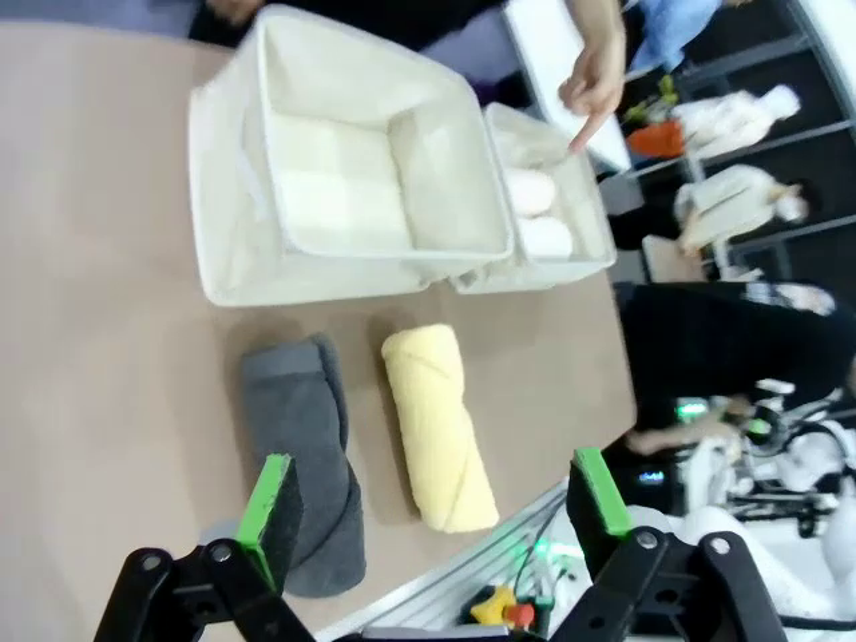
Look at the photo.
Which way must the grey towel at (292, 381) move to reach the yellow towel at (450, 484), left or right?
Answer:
right
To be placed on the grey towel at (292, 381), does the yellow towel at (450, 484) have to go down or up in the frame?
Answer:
up
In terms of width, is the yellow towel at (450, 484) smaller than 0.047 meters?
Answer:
nope
